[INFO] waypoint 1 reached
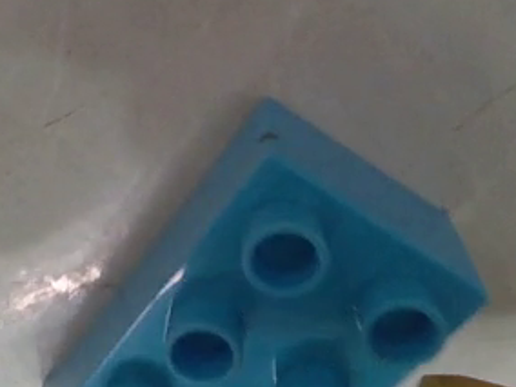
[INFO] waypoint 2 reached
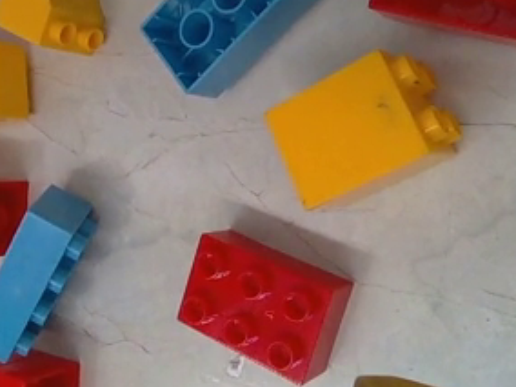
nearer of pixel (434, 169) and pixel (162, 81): pixel (434, 169)
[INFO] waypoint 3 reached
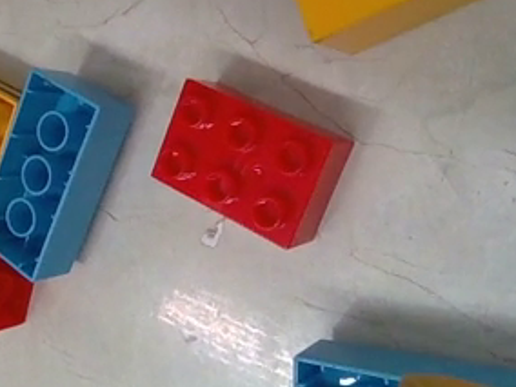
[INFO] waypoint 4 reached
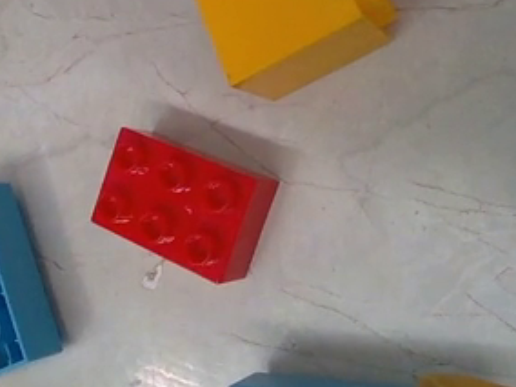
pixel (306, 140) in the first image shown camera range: 8.9 centimetres
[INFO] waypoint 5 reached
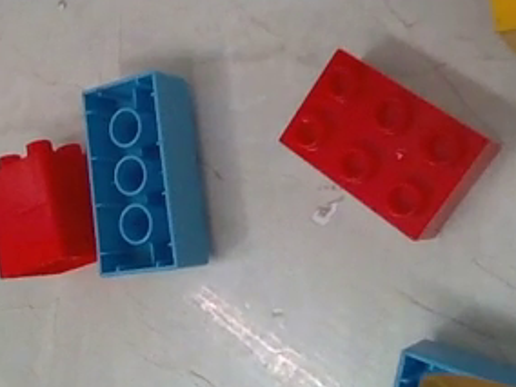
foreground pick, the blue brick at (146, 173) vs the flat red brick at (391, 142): the flat red brick
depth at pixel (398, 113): 19.2 centimetres
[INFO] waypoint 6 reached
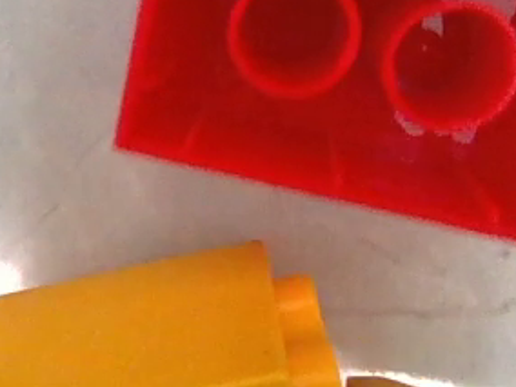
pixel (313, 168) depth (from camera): 8.1 centimetres
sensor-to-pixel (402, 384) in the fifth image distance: 18.9 centimetres
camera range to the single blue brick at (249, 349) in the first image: 9.0 centimetres
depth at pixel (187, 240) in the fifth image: 22.8 centimetres
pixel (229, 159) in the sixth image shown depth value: 7.7 centimetres
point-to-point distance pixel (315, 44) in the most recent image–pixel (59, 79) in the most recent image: 3.6 centimetres
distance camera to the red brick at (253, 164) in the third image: 19.8 centimetres
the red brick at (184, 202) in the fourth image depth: 20.8 centimetres
